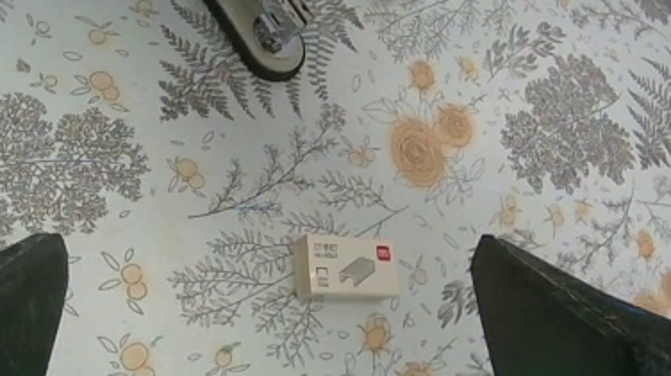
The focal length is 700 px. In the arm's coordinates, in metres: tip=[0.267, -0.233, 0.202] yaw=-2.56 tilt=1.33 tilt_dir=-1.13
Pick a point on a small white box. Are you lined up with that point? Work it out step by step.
Small white box: pixel (336, 266)
Where the gripper would land, going straight down: (58, 362)
Offset right in the image ≈ 0.128 m
Offset up in the image ≈ 0.056 m
Image right, in the arm's axes = (cos(yaw), sin(yaw)) = (cos(-2.56), sin(-2.56)) = (-0.836, -0.549)
Image up, in the arm's axes = (-sin(yaw), cos(yaw)) = (0.549, -0.836)
Move = offset right * image right + offset up * image up = 0.128 * (-0.836, -0.549) + 0.056 * (0.549, -0.836) = (-0.076, -0.117) m
Target = tip + move = (0.267, -0.233) + (-0.076, -0.117) = (0.191, -0.350) m
Length of the move = sqrt((-0.076)^2 + (-0.117)^2) = 0.140 m
Lined up (within 0.02 m)? 0.140 >= 0.02, so no
